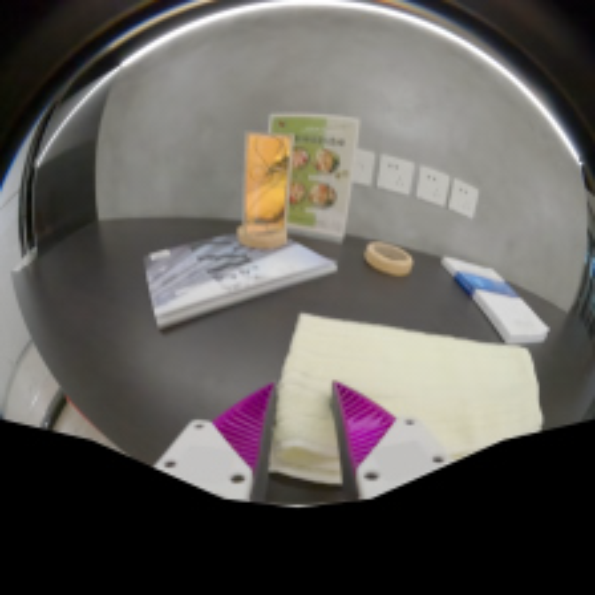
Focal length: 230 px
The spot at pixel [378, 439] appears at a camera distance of 8.4 cm.
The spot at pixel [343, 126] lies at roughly 40.5 cm from the camera.
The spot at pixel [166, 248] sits 44.7 cm from the camera.
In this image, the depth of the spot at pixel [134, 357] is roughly 20.4 cm.
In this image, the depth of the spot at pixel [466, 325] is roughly 30.8 cm.
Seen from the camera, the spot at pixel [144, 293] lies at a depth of 30.4 cm.
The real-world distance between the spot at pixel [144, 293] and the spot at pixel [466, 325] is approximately 51.9 cm.
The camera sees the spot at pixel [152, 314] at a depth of 26.6 cm.
